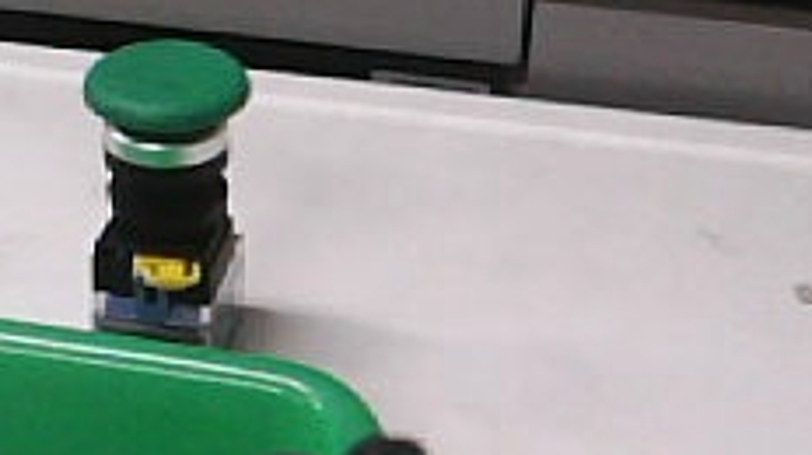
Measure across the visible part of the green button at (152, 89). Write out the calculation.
True size ≈ 3.7 cm
Edge pixels: (85, 89), (246, 89)
Size in pixels = 246 - 85 = 161 px
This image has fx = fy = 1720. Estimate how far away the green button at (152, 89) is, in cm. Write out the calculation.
Depth = focal length · true size / size in pixels = 1720 · 3.7 / 161 = 39.5 cm
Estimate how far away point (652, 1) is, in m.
0.540
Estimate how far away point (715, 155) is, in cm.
52.5
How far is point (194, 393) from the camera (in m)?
0.380
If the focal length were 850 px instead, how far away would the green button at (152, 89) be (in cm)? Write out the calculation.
Depth = focal length · true size / size in pixels = 850 · 3.7 / 161 = 19.5 cm
